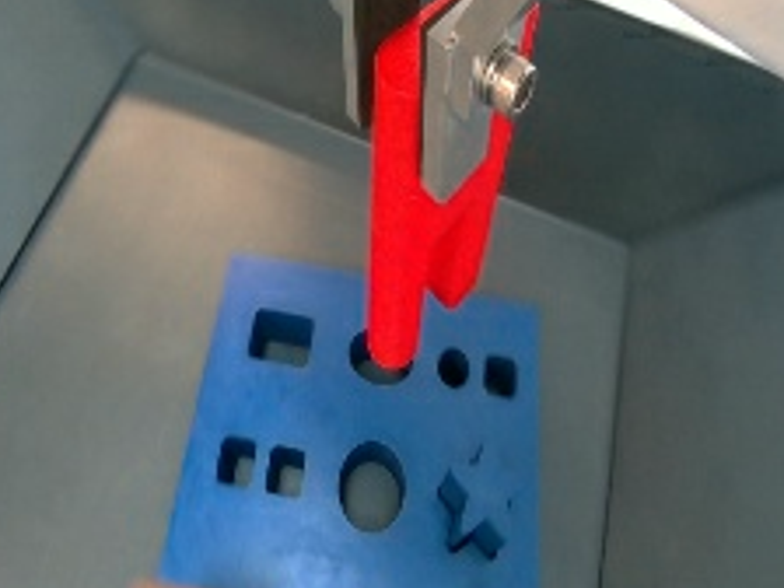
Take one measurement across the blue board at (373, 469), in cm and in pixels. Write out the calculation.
Actual span: about 23.0 cm
Opposite edges: (183, 469), (537, 469)
Span in the image = 537 - 183 = 354 px
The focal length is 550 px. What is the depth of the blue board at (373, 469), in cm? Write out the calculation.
Distance from the camera = focal length * actual span / span in the image = 550 * 23.0 / 354 = 35.7 cm
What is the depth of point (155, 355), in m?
0.426
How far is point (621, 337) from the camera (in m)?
0.450
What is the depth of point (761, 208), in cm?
40.5
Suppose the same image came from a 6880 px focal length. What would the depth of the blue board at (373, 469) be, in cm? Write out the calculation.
Distance from the camera = focal length * actual span / span in the image = 6880 * 23.0 / 354 = 447.0 cm
